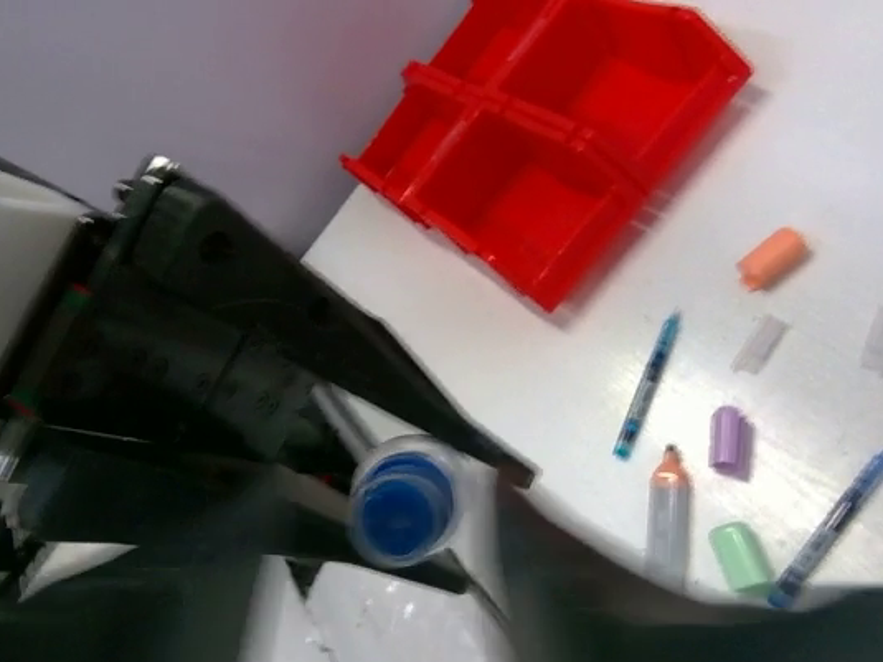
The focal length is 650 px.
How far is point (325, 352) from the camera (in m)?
0.163
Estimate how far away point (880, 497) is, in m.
0.374
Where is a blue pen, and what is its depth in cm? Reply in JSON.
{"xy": [652, 372], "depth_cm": 48.2}
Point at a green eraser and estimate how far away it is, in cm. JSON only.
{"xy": [738, 548], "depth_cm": 39.9}
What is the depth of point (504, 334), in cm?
58.6
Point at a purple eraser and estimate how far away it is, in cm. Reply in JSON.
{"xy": [730, 430], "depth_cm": 42.3}
